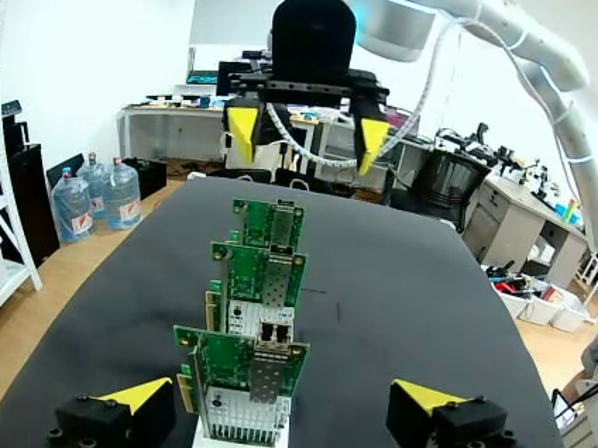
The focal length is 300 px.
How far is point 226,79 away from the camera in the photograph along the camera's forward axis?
2.504 metres

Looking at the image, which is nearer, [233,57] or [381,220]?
[381,220]

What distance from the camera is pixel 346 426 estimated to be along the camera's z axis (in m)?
0.227

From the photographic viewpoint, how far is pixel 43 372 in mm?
194

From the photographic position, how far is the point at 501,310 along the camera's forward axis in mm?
432

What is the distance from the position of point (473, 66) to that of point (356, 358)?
3371mm

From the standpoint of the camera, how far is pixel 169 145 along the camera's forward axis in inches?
124.62

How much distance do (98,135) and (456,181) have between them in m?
2.762

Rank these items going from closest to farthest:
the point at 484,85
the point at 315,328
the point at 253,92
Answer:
the point at 253,92, the point at 315,328, the point at 484,85

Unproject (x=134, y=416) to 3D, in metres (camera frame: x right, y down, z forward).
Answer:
(-0.047, 0.054, 0.062)

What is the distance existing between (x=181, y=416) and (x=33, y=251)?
1774 millimetres

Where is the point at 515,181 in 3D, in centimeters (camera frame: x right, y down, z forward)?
(218.1, -54.0, 241.2)

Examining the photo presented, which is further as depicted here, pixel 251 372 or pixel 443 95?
pixel 443 95

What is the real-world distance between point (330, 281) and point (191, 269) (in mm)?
202

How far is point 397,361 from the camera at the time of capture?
308 mm

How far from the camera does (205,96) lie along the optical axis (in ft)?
8.099

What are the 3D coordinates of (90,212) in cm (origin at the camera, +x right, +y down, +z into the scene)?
(-140.7, -14.3, 167.5)

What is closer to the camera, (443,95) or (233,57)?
(443,95)

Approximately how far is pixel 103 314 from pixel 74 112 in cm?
227.4

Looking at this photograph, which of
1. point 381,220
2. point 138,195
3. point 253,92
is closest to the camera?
point 253,92

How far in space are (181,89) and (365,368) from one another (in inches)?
137.57

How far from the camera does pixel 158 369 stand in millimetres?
245

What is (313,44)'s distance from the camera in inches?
8.56
